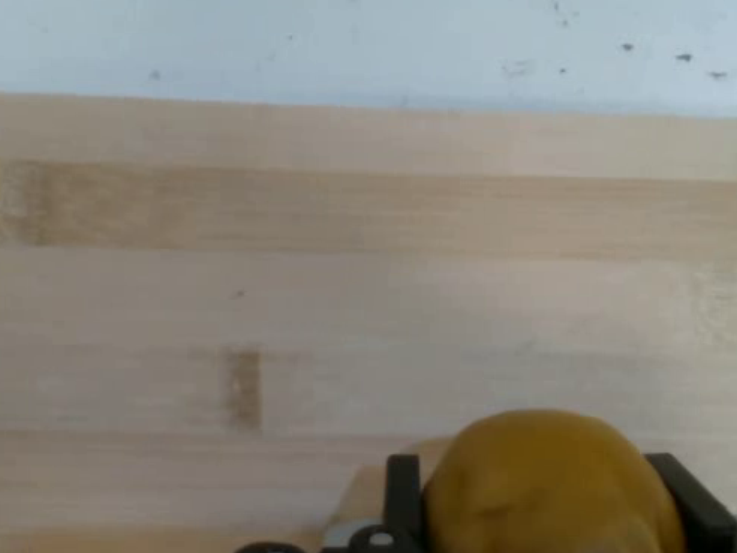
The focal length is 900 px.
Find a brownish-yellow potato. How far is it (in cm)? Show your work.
Position in the image: (554, 529)
Endpoints: (429, 533), (679, 520)
Span in pixels = √((679 - 429)² + (533 - 520)²) = 250 px
True span ≈ 4.2 cm
Distance = focal length × true span / span in pixels = 900 × 4.2 / 250 = 15.1 cm
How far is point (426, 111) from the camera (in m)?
0.250
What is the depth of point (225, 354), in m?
0.226
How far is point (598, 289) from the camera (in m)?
0.238
